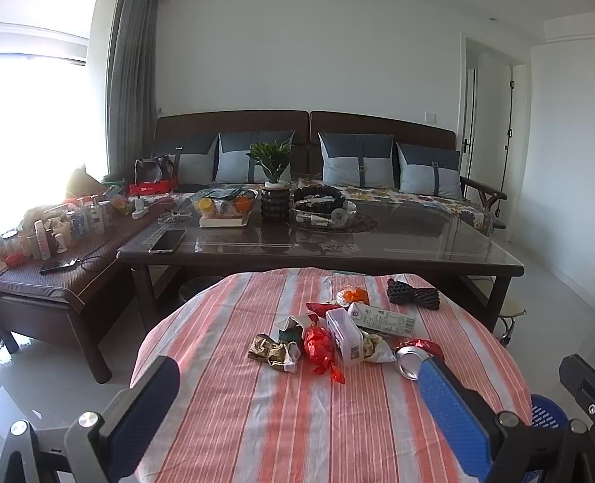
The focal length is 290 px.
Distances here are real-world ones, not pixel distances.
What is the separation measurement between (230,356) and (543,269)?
2.828 metres

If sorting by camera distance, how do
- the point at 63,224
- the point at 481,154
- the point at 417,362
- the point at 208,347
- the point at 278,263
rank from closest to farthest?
the point at 417,362 → the point at 208,347 → the point at 278,263 → the point at 63,224 → the point at 481,154

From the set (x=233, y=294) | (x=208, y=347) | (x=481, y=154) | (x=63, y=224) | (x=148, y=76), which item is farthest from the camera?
(x=481, y=154)

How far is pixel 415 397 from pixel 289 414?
188mm

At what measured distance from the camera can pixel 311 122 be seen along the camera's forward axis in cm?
216.6

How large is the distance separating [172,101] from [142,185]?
938mm

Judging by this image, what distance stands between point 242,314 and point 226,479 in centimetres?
33.4

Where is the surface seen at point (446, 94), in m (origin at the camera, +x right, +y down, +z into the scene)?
(1.323, -1.358, 2.111)

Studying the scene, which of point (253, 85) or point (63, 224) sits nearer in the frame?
point (63, 224)

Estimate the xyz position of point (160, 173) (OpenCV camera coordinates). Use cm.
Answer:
(-94.3, -49.2, 181.7)

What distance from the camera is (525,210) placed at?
7.572 feet

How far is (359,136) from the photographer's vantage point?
210.4 cm

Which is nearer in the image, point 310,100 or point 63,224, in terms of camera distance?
point 63,224

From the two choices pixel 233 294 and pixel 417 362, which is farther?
pixel 233 294

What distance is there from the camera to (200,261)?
750 millimetres

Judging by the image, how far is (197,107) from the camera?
218.5 cm

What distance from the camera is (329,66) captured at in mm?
2075

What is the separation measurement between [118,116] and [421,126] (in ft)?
8.070

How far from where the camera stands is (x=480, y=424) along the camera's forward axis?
0.061 m

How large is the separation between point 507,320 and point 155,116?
2.940 meters

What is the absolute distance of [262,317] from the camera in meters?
0.537

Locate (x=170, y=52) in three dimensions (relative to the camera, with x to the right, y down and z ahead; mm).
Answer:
(-1108, -1715, 1993)

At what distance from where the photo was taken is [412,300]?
0.577 metres
